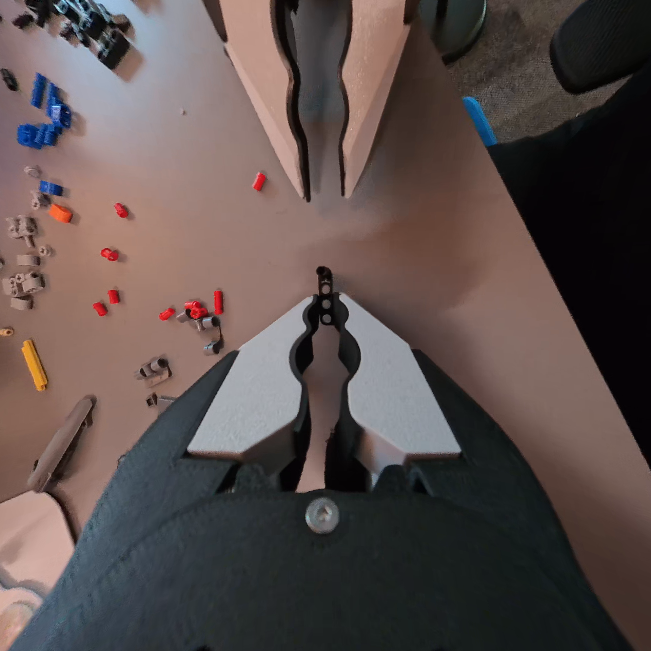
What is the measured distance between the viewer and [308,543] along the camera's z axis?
4.6 centimetres

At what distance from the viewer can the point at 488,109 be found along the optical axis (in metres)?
0.800

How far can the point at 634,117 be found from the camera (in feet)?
0.561

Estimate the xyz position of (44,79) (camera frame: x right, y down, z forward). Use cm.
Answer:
(-21.7, -19.0, 21.1)

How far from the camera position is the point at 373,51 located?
0.101 meters

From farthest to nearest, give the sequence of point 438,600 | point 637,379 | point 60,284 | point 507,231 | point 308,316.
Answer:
point 60,284
point 637,379
point 507,231
point 308,316
point 438,600

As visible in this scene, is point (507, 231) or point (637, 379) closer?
point (507, 231)

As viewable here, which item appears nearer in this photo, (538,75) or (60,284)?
(60,284)

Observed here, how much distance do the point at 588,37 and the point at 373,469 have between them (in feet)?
1.316

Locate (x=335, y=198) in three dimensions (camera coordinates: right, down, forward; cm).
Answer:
(0.6, -7.5, 16.1)

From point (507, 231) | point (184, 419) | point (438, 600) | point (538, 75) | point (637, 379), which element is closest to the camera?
point (438, 600)

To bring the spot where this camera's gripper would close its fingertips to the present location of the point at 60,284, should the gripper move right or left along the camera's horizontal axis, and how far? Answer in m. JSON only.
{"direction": "left", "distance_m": 0.213}

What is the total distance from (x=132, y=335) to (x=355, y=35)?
0.218 m

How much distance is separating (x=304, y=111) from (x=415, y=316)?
0.138 metres

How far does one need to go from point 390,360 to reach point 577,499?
0.138m

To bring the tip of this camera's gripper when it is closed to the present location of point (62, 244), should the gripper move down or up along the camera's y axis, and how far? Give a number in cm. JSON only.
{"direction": "up", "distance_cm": 4.9}

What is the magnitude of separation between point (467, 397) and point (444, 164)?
5.05 inches

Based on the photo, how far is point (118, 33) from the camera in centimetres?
18.4

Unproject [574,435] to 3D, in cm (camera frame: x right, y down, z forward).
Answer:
(12.4, 5.5, 13.6)

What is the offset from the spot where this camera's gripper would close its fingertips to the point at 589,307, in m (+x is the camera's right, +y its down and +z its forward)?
(0.193, 0.002, 0.049)

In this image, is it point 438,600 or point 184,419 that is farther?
point 184,419

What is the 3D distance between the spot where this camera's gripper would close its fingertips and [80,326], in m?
0.205

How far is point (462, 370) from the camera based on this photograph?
14.8 cm

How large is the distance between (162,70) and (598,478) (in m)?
0.353

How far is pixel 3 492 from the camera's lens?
0.248 metres

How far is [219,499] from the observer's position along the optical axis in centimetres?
5.1

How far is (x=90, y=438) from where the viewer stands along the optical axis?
0.219m
